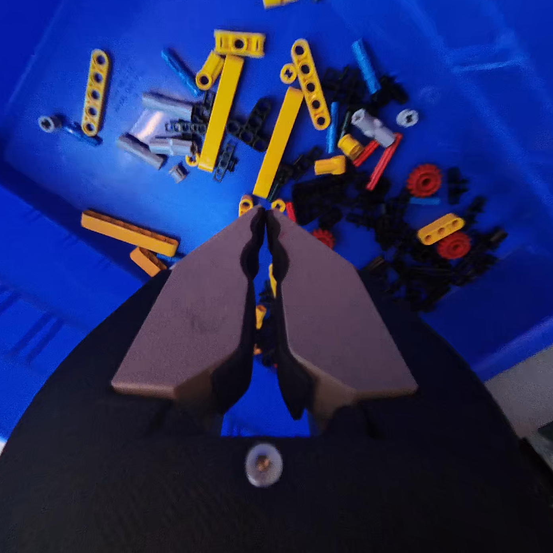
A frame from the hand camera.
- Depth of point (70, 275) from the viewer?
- 17.5 cm
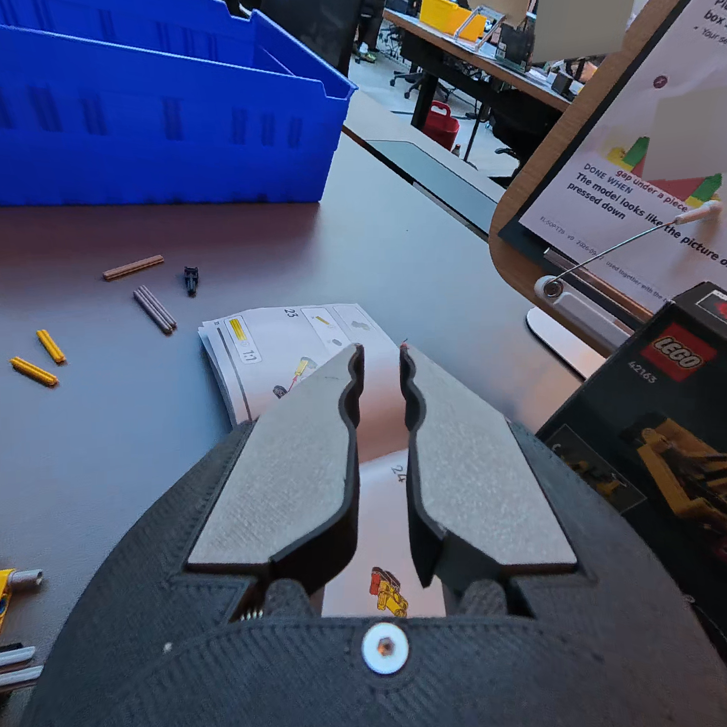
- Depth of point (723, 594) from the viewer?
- 16.7 cm
